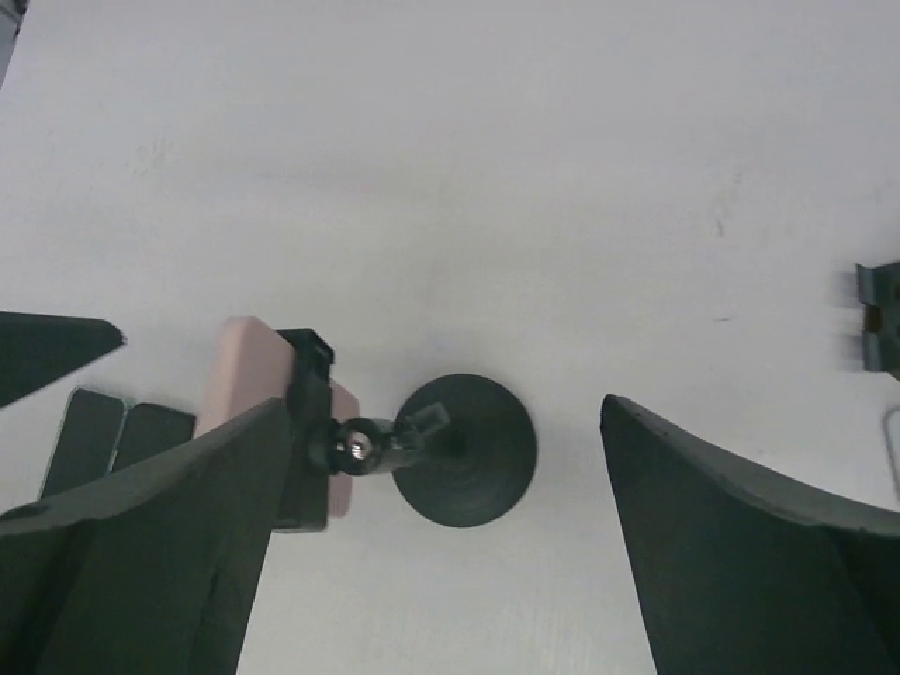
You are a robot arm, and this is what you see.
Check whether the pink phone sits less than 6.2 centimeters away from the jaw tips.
No.

